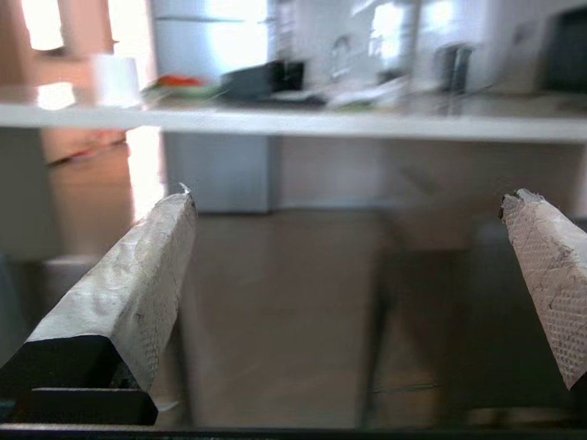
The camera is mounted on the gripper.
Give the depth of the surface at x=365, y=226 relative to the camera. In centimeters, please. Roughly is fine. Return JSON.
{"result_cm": 227}
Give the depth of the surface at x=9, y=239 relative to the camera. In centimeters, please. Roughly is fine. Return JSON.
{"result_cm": 108}
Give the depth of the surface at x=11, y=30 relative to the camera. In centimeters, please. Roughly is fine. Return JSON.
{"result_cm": 268}
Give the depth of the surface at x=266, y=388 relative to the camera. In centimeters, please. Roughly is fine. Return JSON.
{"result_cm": 120}
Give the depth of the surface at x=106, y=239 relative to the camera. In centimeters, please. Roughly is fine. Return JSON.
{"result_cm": 216}
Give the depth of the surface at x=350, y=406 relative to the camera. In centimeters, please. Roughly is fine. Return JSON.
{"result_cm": 115}
